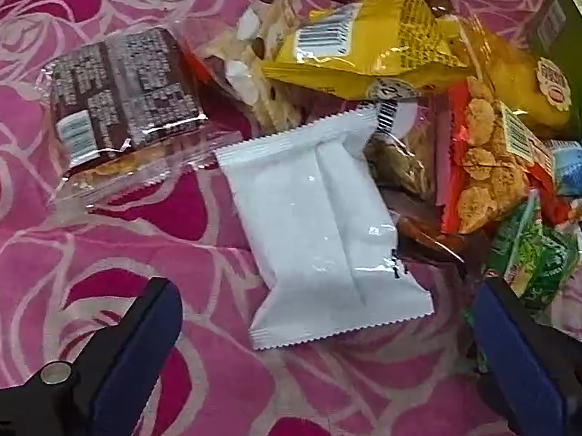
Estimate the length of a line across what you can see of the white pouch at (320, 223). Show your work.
Actual size ≈ 9.3 cm
Edge pixels: (300, 127), (344, 331)
Size in the image = sqrt((344 - 300)^2 + (331 - 127)^2) = 209 px
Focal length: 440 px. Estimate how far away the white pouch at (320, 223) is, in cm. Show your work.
Depth = focal length * actual size / size in the image = 440 * 9.3 / 209 = 19.6 cm
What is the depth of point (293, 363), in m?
0.179
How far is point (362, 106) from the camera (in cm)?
20.6
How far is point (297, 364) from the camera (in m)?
0.179
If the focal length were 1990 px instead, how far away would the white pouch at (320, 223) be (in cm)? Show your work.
Depth = focal length * actual size / size in the image = 1990 * 9.3 / 209 = 88.6 cm
